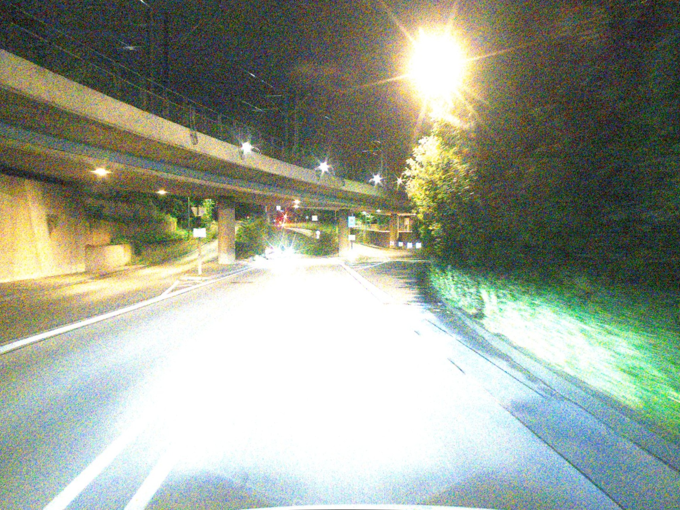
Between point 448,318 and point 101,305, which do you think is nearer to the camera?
point 448,318

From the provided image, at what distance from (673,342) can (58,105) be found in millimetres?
19377

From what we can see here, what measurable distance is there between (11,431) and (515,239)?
1065 centimetres

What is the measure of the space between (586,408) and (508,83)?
7.82 meters

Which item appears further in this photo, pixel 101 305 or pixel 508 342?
pixel 101 305

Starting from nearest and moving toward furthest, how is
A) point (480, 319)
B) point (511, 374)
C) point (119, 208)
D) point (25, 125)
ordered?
point (511, 374), point (480, 319), point (25, 125), point (119, 208)

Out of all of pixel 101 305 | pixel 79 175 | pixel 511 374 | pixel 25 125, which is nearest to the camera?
pixel 511 374

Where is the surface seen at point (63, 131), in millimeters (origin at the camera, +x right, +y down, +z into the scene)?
(-9982, -4259, 24807)

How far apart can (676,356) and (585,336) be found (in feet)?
4.09

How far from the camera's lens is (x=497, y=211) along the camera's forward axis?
1345 cm

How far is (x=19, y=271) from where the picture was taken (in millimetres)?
30791

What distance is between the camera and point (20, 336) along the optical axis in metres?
12.1

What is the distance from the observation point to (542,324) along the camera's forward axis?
31.6 feet

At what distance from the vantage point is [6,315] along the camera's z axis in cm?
1643

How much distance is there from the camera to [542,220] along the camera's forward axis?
11.0 metres

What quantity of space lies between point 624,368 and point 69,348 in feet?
26.3

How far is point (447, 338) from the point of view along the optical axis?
12148mm

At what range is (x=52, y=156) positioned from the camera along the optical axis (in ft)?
82.6

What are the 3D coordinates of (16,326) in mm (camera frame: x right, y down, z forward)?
(-6538, 1371, 13901)

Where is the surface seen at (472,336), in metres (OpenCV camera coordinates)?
(2.39, 1.40, 12.40)

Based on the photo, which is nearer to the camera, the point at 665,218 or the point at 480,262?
the point at 665,218

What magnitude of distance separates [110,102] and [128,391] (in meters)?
19.8

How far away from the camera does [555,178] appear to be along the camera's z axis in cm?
1049
